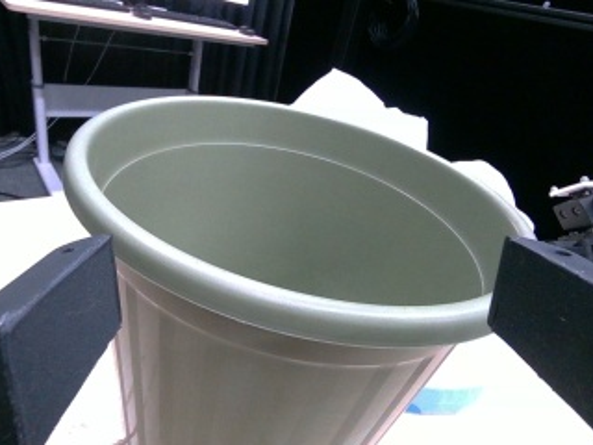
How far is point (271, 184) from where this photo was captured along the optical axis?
261mm

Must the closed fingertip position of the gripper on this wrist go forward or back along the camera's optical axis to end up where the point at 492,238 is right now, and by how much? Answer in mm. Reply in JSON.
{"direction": "forward", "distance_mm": 83}

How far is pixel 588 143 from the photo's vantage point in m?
1.168

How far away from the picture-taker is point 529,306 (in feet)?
0.284

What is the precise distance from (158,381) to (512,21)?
4.909 ft

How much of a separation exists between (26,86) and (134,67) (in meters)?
0.534

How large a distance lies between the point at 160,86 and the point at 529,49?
5.630ft

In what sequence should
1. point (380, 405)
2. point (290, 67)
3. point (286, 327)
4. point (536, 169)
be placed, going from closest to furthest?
point (286, 327) → point (380, 405) → point (536, 169) → point (290, 67)

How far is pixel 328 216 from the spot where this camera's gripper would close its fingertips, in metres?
0.152

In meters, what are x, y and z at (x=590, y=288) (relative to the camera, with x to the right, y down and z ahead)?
(0.051, 0.011, 0.073)

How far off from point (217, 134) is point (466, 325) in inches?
7.01

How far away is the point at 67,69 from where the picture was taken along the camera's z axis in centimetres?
186.2

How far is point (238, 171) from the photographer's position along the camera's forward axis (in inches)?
9.97

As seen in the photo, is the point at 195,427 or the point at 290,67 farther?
the point at 290,67

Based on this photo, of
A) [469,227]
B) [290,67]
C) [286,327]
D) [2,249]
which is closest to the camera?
[286,327]

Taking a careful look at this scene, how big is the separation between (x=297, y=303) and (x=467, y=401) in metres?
0.325

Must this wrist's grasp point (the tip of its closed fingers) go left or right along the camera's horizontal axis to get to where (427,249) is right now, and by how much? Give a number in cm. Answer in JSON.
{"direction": "right", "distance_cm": 7.0}

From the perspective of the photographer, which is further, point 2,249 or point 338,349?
point 2,249

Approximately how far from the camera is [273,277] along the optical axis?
10.64 inches

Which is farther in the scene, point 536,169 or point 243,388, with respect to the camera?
point 536,169

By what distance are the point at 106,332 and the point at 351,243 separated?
194 mm

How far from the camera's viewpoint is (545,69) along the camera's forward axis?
3.997 feet

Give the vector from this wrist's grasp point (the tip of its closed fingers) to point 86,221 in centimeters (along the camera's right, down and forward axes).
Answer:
(-6.6, -0.8, 0.5)

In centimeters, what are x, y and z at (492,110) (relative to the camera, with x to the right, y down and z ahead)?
(63.6, -36.7, 135.6)

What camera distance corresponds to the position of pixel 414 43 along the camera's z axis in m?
1.564

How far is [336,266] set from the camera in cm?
26.4

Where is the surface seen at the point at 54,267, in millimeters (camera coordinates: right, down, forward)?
(-42, 8, 67)
